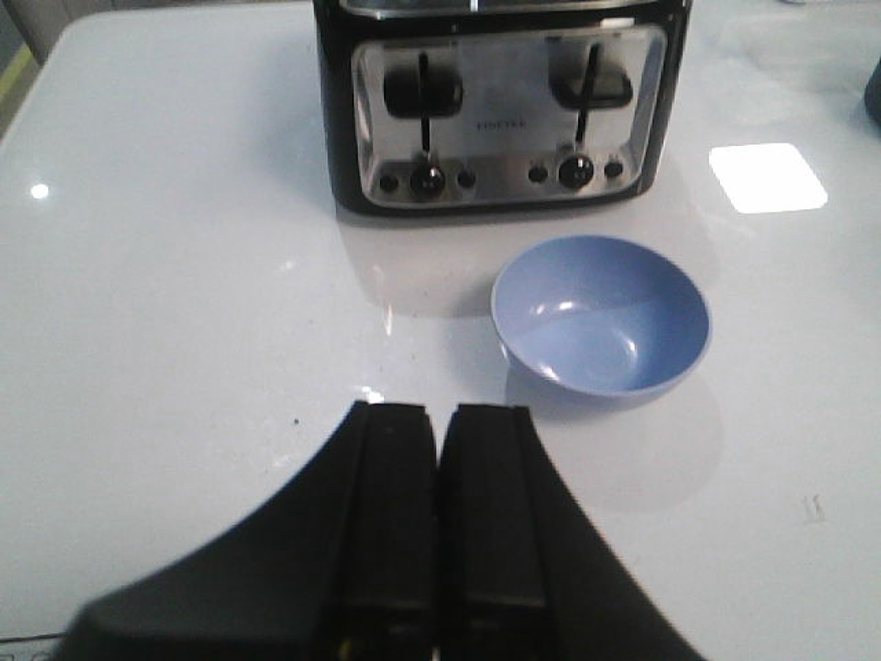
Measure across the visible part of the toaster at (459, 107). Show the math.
Actual size ≈ 24.8 cm
Opposite edges: (324, 107), (671, 107)
Size in pixels = 671 - 324 = 347 px
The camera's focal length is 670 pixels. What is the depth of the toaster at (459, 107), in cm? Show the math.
Depth = focal length · actual size / size in pixels = 670 · 24.8 / 347 = 47.9 cm
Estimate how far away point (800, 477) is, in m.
0.40
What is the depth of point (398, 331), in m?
0.48
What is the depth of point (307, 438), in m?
0.42
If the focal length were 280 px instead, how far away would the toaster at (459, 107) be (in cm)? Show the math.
Depth = focal length · actual size / size in pixels = 280 · 24.8 / 347 = 20.0 cm
